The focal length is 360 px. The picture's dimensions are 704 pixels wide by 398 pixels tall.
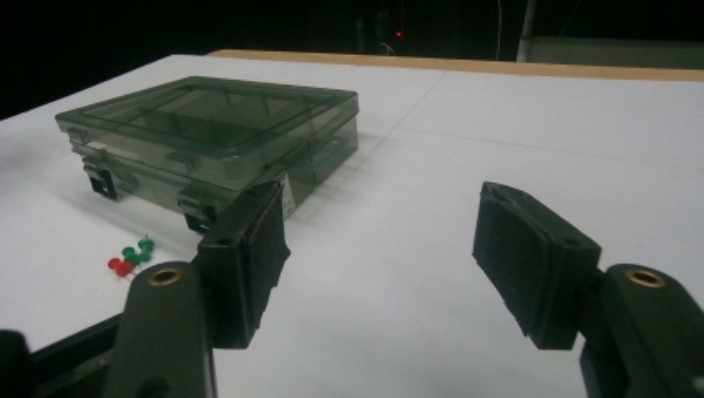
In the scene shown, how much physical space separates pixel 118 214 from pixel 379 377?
0.227 meters

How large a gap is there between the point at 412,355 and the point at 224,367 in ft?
0.272

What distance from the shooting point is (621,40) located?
4.253ft

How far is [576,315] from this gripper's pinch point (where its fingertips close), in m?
0.057

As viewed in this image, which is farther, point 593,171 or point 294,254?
point 593,171

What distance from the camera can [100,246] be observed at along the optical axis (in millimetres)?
238

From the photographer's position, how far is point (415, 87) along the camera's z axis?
0.391 meters

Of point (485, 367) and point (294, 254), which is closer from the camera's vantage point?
point (485, 367)

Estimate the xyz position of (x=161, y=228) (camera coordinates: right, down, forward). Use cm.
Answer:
(-12.9, 2.0, 24.6)

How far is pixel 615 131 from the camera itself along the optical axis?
27.0cm

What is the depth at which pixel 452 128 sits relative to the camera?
0.307 metres

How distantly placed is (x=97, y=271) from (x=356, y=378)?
17.6 cm

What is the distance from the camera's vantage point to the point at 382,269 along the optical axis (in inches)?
7.61

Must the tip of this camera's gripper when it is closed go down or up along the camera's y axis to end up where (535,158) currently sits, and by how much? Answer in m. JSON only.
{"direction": "up", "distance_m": 0.036}

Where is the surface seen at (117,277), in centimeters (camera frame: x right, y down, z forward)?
(-13.9, 4.7, 21.2)

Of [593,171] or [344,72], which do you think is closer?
[593,171]

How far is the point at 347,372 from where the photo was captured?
0.151 meters

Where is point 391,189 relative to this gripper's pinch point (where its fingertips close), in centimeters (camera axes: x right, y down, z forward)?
(1.8, -1.3, 13.6)

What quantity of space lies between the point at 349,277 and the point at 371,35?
1.785 meters

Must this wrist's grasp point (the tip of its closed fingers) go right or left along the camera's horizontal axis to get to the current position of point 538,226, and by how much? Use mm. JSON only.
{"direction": "right", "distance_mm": 31}

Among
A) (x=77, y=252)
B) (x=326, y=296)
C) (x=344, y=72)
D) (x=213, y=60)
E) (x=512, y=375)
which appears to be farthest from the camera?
(x=213, y=60)

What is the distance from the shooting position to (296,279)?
7.70 inches

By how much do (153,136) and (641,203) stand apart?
292 millimetres

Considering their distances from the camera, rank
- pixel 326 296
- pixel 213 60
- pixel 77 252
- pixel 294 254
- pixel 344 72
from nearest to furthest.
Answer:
pixel 326 296 → pixel 294 254 → pixel 77 252 → pixel 344 72 → pixel 213 60

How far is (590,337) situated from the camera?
0.068 meters

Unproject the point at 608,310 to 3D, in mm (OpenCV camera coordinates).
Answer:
(45, 20, 62)

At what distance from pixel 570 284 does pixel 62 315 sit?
0.787 ft
